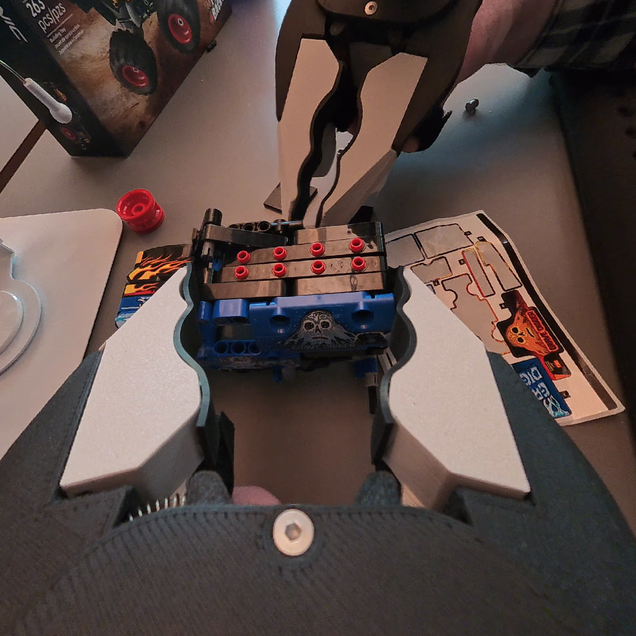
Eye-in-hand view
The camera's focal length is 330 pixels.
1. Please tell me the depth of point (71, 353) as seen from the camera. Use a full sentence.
Relative to the camera, point (71, 353) sits at a depth of 22.1 cm.
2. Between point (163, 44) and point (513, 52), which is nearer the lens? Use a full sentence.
Weighing point (513, 52) against point (163, 44) for camera distance, the nearer is point (513, 52).
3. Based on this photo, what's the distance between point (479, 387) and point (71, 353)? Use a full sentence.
The 3D distance between point (479, 387) and point (71, 353) comes to 25.3 cm.
